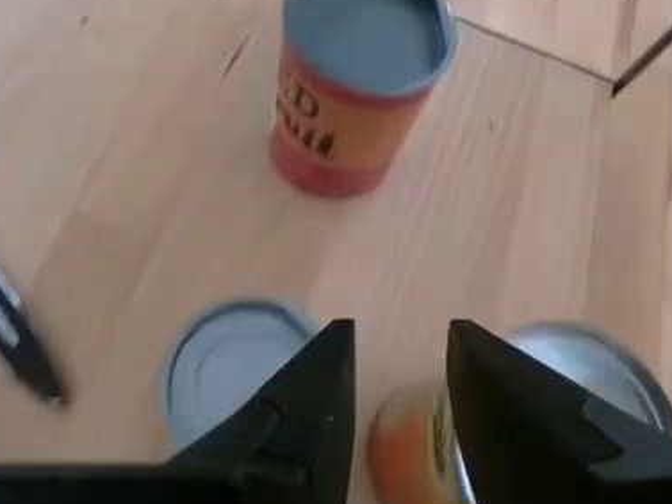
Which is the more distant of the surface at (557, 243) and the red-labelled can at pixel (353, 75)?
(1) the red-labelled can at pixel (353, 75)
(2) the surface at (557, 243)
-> 2
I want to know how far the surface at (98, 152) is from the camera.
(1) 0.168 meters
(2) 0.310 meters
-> 2
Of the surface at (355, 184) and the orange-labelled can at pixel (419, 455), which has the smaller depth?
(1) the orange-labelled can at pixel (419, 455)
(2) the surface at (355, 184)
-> 1
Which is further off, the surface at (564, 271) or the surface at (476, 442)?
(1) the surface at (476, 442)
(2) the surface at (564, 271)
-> 2
